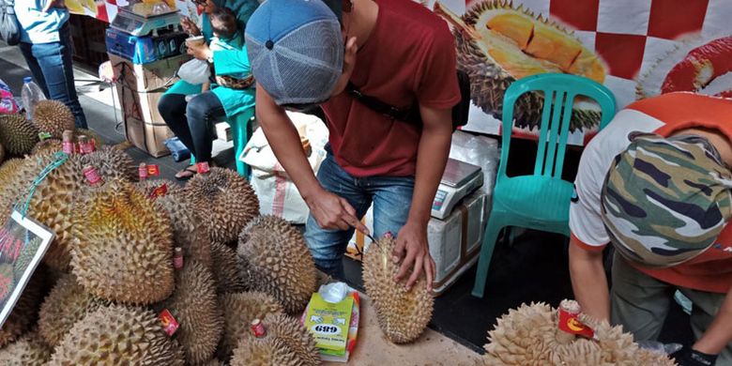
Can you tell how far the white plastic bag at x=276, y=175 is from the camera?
Roughly 9.4 feet from the viewpoint.
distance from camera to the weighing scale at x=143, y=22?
11.1 feet.
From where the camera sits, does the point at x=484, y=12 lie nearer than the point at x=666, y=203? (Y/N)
N
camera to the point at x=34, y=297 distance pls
Maybe 5.0 feet.
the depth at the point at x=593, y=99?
8.2 feet.
